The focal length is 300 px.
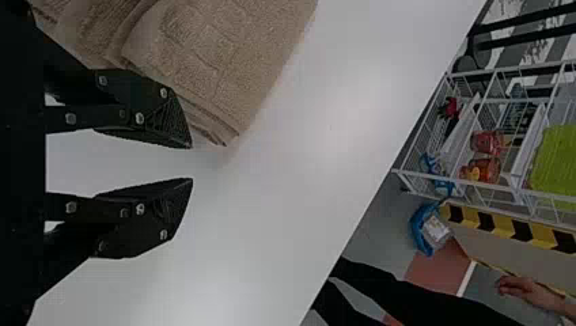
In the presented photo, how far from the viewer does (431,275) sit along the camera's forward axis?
2189mm

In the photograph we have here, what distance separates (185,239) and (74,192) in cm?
9.8

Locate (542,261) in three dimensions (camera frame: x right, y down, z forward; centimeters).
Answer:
(159.4, 63.6, 186.3)

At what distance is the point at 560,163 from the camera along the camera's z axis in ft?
3.90

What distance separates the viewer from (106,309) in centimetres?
24.3

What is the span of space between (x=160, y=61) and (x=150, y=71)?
0.038 ft

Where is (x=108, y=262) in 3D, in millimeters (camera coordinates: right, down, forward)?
(-151, 83, 240)

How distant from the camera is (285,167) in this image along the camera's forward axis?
0.33 metres

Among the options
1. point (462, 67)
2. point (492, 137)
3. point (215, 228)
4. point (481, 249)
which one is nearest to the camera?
point (215, 228)

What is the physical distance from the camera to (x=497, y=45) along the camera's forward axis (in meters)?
2.00

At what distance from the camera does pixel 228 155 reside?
0.950 feet

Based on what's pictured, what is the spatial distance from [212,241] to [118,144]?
123mm

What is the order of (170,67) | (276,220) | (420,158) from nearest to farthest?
(170,67), (276,220), (420,158)

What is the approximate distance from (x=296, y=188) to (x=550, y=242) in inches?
76.75

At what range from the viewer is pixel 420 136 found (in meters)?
1.73

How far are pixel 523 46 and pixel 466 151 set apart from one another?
1892 mm

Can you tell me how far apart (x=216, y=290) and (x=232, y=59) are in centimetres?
22.8

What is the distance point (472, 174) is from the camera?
140.9 cm

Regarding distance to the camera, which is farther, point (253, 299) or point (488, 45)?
point (488, 45)

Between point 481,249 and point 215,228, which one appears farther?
point 481,249

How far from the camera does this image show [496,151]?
4.645ft

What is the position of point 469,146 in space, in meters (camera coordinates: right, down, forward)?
(0.888, -0.079, 1.471)

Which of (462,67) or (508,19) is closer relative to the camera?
(508,19)
